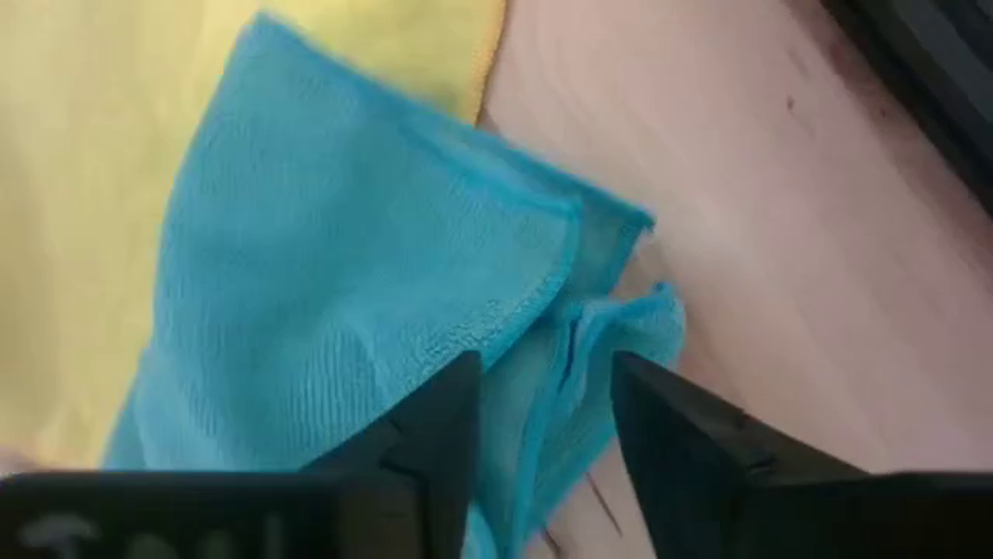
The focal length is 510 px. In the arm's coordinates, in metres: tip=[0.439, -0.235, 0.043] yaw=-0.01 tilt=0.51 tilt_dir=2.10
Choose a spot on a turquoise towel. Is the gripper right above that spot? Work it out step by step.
Turquoise towel: at (380, 246)
Going straight down, the gripper lands at: (564, 360)
Error right in the picture ≈ -0.054 m
Error up in the picture ≈ 0.032 m
Picture right, in the arm's axes = (cos(yaw), sin(yaw)) = (cos(-0.01), sin(-0.01)) = (1.000, -0.010)
Picture up, in the arm's axes = (-sin(yaw), cos(yaw)) = (0.010, 1.000)
Move = error right × picture right + error up × picture up = -0.054 × (1.000, -0.010) + 0.032 × (0.010, 1.000) = (-0.054, 0.033) m
Goal = tip + move = (0.439, -0.235) + (-0.054, 0.033) = (0.385, -0.202) m
Length of the move = √((-0.054)² + 0.033²) = 0.063 m
Lined up (within 0.02 m)? 0.063 ≥ 0.02, so no
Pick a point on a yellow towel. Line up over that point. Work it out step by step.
Yellow towel: at (112, 62)
Going straight down, the gripper lands at: (564, 360)
Error right in the picture ≈ -0.198 m
Error up in the picture ≈ 0.120 m
Picture right, in the arm's axes = (cos(yaw), sin(yaw)) = (cos(-0.01), sin(-0.01)) = (1.000, -0.010)
Picture up, in the arm's axes = (-sin(yaw), cos(yaw)) = (0.010, 1.000)
Move = error right × picture right + error up × picture up = -0.198 × (1.000, -0.010) + 0.120 × (0.010, 1.000) = (-0.197, 0.122) m
Goal = tip + move = (0.439, -0.235) + (-0.197, 0.122) = (0.242, -0.113) m
Length of the move = √((-0.197)² + 0.122²) = 0.232 m
Already lined up (within 0.02 m)? 0.232 ≥ 0.02, so no
